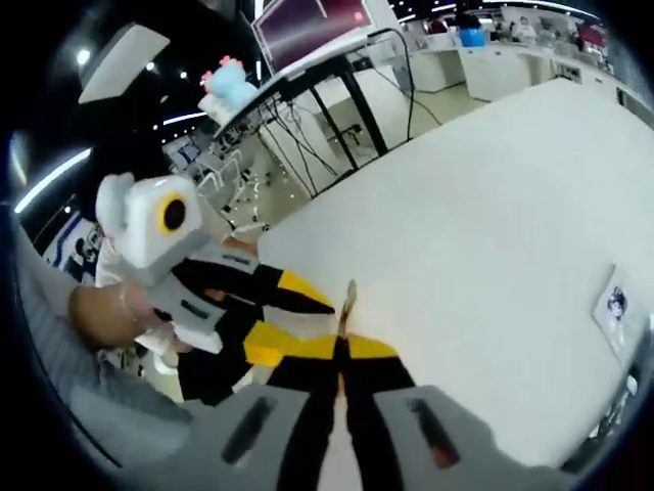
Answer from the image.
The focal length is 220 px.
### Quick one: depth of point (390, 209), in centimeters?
22.3 centimeters

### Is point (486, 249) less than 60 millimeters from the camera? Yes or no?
No

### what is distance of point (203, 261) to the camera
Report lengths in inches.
5.8 inches

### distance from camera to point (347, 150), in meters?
1.451 meters

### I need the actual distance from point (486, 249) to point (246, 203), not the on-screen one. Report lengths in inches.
113.1 inches

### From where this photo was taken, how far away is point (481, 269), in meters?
0.135 meters

